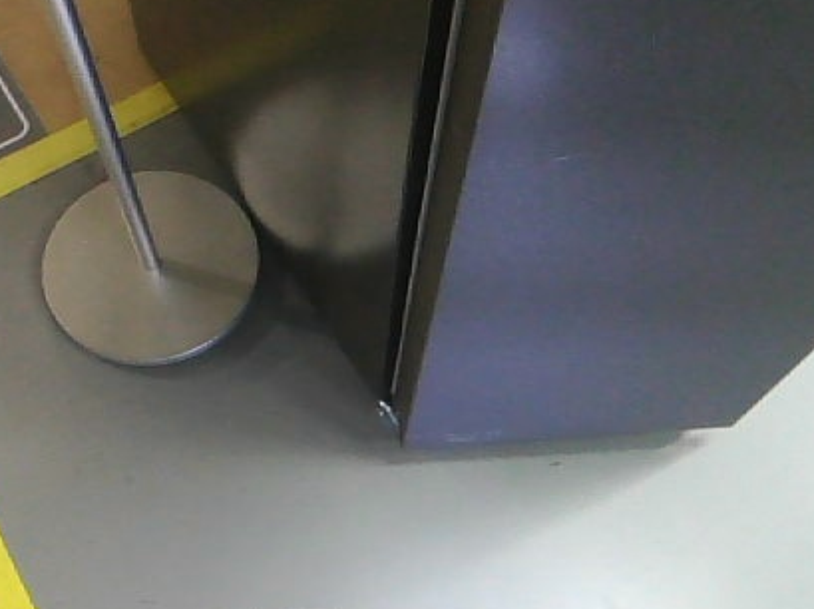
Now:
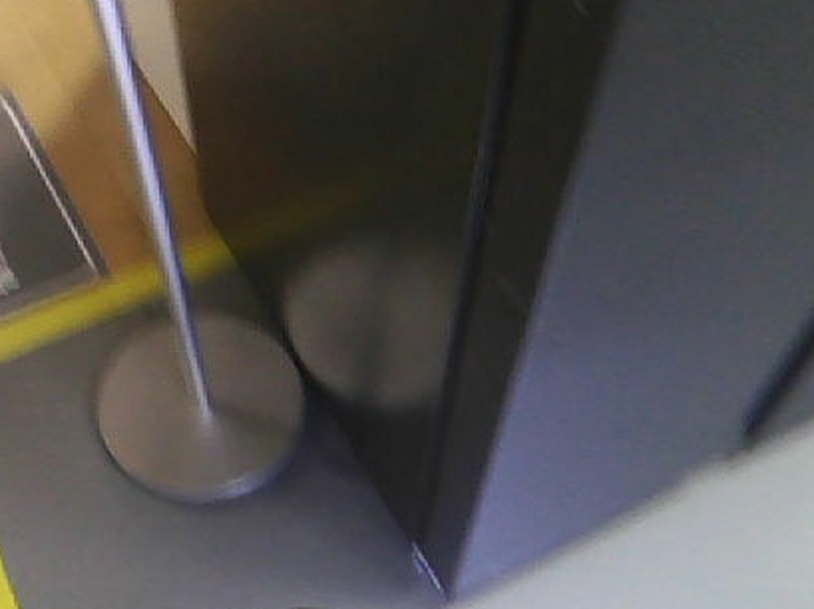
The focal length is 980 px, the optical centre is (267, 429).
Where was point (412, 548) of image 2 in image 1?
[379, 404]
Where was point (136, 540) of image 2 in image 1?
[92, 410]
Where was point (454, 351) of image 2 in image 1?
[405, 196]
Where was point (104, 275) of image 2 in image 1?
[37, 128]
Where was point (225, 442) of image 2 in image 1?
[178, 304]
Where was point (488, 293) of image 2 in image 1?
[436, 130]
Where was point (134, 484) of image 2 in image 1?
[86, 353]
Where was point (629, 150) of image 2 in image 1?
out of view
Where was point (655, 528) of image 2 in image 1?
hidden
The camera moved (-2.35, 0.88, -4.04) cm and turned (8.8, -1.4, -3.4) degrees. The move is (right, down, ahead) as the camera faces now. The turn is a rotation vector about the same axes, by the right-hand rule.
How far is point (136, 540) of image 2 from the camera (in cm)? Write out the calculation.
Match in image 1: (92, 410)
Lens distortion: small
Corrected for the turn = (92, 410) rotated by (-8.8, 1.4, 3.4) degrees = (112, 551)
Parallax in x = 112 - 136 = -24 px
Pixels from centre = 112 - 267 = -155 px
Depth = (focal length · move right - pixels from centre · move ahead) / parallax = (980 · (-2.35) - (-155) · (-4.04)) / (-24) = (-2303 - 626.2) / (-24) = -2929.2 / (-24) = 122.0 cm
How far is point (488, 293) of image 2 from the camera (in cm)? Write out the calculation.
Match in image 1: (436, 130)
Lens distortion: small
Corrected for the turn = (436, 130) rotated by (-8.8, 1.4, 3.4) degrees = (467, 298)
Parallax in x = 467 - 488 = -21 px
Pixels from centre = 467 - 267 = 200 px
Depth = (focal length · move right - pixels from centre · move ahead) / parallax = (980 · (-2.35) - 200 · (-4.04)) / (-21) = (-2303 - (-808)) / (-21) = -1495 / (-21) = 71.2 cm
